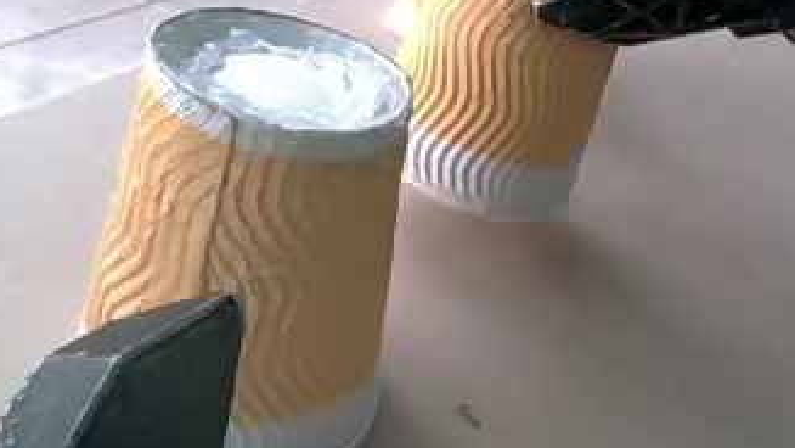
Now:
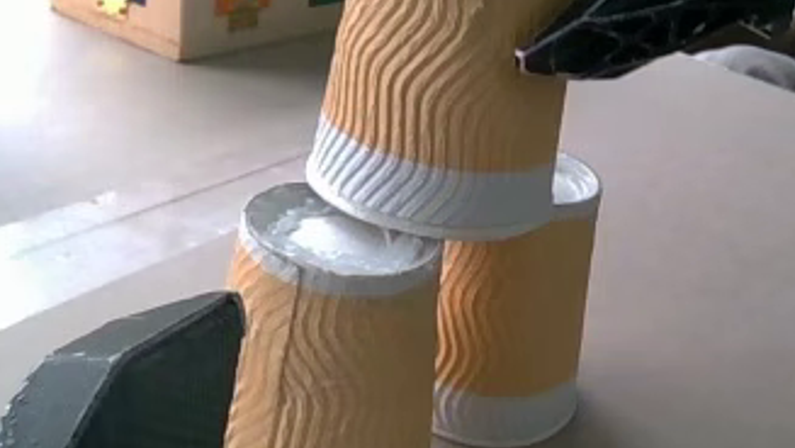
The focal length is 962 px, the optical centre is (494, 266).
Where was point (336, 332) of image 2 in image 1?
[281, 206]
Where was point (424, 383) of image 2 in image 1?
[381, 265]
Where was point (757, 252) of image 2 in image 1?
[702, 123]
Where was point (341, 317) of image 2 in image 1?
[288, 187]
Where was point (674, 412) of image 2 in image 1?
[638, 300]
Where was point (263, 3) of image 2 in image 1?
out of view
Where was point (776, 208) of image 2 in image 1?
[716, 76]
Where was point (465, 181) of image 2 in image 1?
moved
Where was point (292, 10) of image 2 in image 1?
out of view
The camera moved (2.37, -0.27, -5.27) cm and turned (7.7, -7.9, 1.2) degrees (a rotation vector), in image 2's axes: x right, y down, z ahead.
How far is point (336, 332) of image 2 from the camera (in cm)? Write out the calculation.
In image 1: (281, 206)
Lens distortion: small
Without the rotation = (281, 206) rotated by (-7.7, 7.9, -1.2) degrees = (417, 339)
Disparity in x = 417 - 336 = 81 px
Pixels from centre = 417 - 494 = -77 px
Depth = (focal length * move right - pixels from centre * move ahead) / disparity = (962 * 2.37 - (-77) * (-5.27)) / 81 = (2279.94 - 405.79) / 81 = 1874.15 / 81 = 23.1 cm
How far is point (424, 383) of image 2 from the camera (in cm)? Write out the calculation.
In image 1: (381, 265)
Lens distortion: small
Without the rotation = (381, 265) rotated by (-7.7, 7.9, -1.2) degrees = (515, 396)
Disparity in x = 515 - 424 = 91 px
Pixels from centre = 515 - 494 = 21 px
Depth = (focal length * move right - pixels from centre * move ahead) / disparity = (962 * 2.37 - 21 * (-5.27)) / 91 = (2279.94 - (-110.67)) / 91 = 2390.61 / 91 = 26.3 cm
